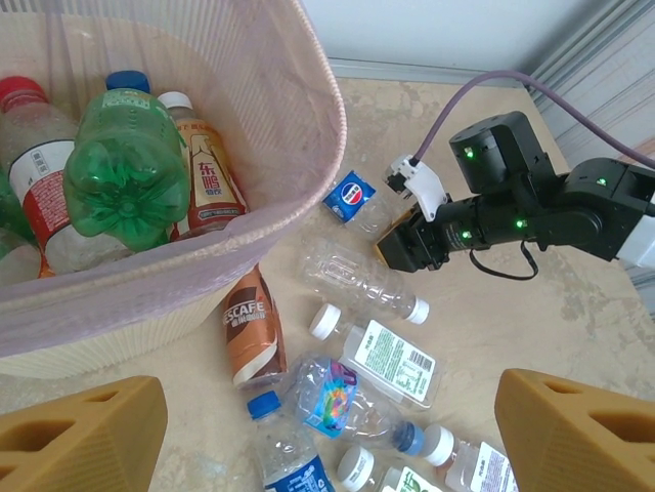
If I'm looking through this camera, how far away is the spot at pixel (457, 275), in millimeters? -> It's roughly 581 millimeters from the lens.
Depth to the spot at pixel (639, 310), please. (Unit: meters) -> Around 0.704 meters.
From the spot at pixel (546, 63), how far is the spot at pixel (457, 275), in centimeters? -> Just about 60.9 centimeters.
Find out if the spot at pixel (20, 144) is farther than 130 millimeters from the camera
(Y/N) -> Y
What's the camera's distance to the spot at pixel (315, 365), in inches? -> The camera is 15.9 inches from the spot at pixel (315, 365).
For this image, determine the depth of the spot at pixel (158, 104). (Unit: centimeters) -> It's 25.3 centimeters away.
